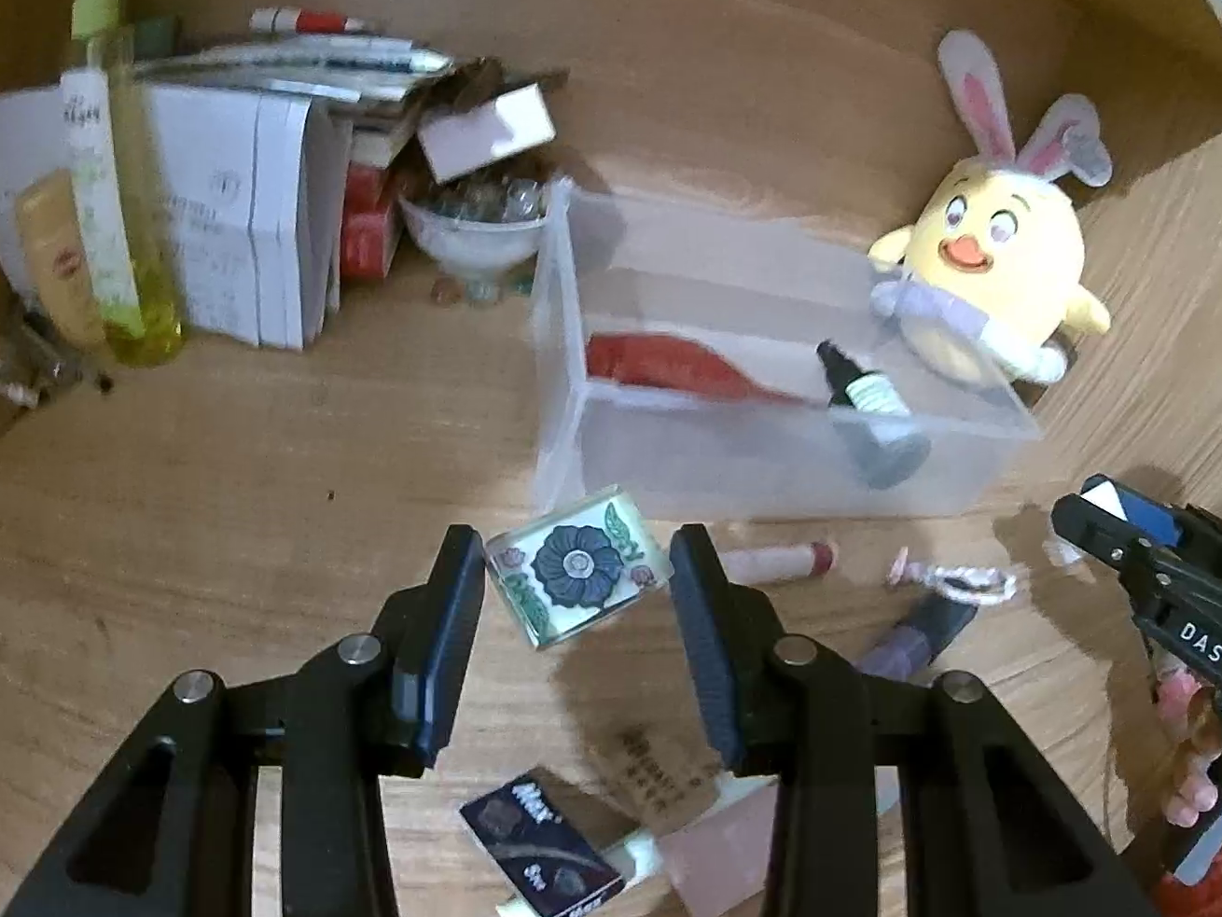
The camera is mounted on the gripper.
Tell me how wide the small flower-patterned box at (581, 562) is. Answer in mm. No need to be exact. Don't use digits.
thirty-five millimetres
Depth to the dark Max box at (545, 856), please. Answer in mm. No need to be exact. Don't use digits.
one hundred twenty-one millimetres
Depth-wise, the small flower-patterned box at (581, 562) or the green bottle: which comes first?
the small flower-patterned box
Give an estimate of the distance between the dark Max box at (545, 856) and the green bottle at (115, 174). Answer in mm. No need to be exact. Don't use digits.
three hundred millimetres
